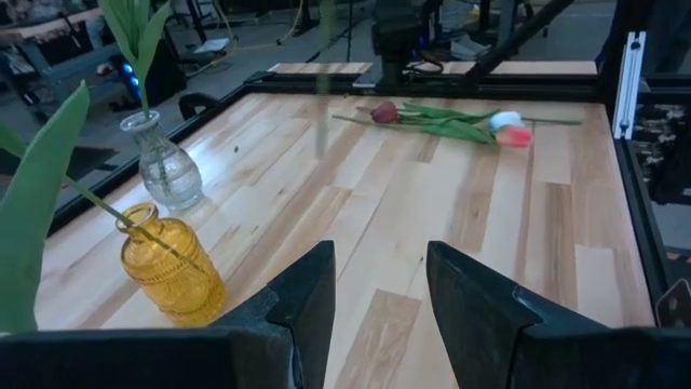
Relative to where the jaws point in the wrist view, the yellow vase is 12.0 centimetres down.
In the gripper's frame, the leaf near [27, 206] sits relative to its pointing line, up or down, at 1.1 centimetres up.
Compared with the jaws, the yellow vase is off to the left.
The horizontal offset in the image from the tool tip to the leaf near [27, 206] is 12.4 centimetres left.
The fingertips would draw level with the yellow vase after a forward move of 17.2 centimetres.
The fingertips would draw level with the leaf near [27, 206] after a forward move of 1.7 centimetres.
